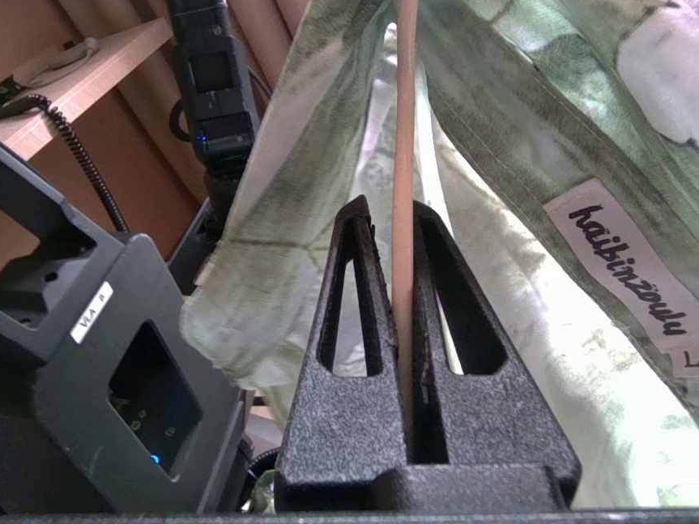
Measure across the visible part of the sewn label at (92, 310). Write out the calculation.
Real size: about 3.9 cm
Edges: (73, 339), (109, 285)
Size in pixels = sqrt((109 - 73)^2 + (339 - 285)^2) = 65 px
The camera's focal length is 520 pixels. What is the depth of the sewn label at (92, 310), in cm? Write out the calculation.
Distance = focal length * real size / size in pixels = 520 * 3.9 / 65 = 31.2 cm
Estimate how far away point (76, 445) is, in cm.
30.1
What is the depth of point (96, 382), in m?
0.318
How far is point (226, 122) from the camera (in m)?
0.584
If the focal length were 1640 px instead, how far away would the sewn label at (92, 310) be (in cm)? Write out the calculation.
Distance = focal length * real size / size in pixels = 1640 * 3.9 / 65 = 98.4 cm
